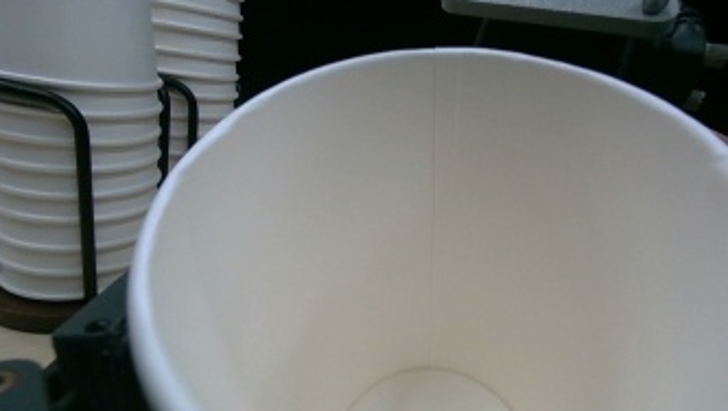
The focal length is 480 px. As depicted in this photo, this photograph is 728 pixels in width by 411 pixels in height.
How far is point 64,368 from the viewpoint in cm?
6.9

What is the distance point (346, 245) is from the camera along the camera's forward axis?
0.13 metres

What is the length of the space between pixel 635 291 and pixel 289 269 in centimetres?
7.2

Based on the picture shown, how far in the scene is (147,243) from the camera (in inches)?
2.81

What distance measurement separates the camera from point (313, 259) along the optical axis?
0.12 meters

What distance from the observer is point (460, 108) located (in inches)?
4.36

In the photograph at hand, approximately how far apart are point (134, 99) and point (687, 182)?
0.26m

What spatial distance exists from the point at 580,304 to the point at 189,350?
0.08 m

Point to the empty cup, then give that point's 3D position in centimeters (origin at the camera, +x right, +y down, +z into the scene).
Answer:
(471,283), at (3.3, 2.4, 14.4)

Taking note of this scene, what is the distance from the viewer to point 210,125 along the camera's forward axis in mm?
350

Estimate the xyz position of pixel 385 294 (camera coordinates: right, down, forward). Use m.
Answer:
(0.007, 0.027, 0.146)

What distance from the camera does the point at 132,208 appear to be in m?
0.28

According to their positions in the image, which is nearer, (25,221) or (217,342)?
(217,342)

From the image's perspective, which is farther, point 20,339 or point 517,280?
point 20,339

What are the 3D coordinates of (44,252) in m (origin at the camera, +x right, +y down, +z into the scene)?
(-0.169, 0.025, 0.259)

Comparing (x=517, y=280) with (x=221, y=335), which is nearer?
(x=221, y=335)

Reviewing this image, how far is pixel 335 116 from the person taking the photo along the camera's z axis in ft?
0.34

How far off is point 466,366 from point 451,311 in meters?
0.02
